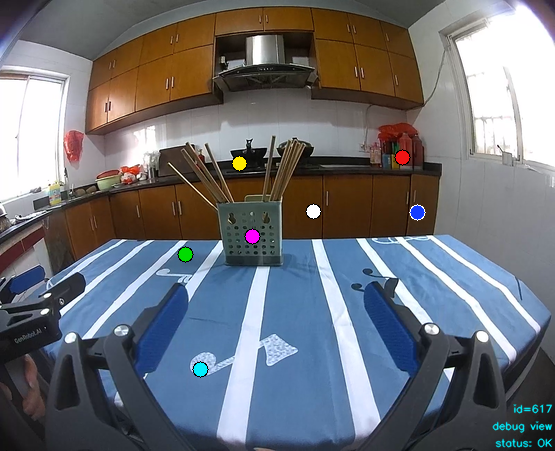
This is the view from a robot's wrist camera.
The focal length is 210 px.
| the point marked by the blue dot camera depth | 158.4 cm |
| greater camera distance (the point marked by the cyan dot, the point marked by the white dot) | the point marked by the white dot |
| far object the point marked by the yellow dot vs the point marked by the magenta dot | the point marked by the yellow dot |
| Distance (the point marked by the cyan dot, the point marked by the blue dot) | 194.1 cm |
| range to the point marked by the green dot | 50.7 cm |
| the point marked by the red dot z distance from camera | 165.7 cm |
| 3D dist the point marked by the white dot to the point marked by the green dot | 120.0 cm |
